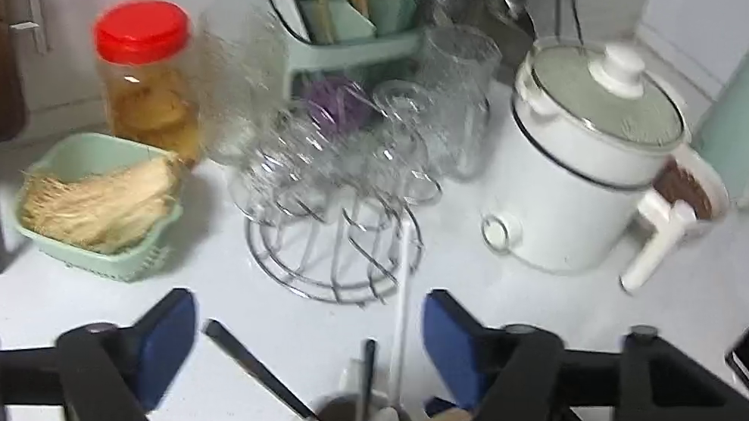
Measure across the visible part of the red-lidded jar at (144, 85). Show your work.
True size ≈ 8.8 cm
Opposite edges: (104, 90), (195, 79)
Size in pixels = √((195 - 104)² + (90 - 79)²) = 92 px
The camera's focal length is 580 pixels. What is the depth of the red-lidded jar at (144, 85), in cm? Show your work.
Distance from the camera = focal length × true size / size in pixels = 580 × 8.8 / 92 = 55.5 cm
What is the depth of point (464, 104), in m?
0.554
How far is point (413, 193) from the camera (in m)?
0.619
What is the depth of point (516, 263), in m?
0.559
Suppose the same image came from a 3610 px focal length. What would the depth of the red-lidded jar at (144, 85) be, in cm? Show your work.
Distance from the camera = focal length × true size / size in pixels = 3610 × 8.8 / 92 = 345.3 cm
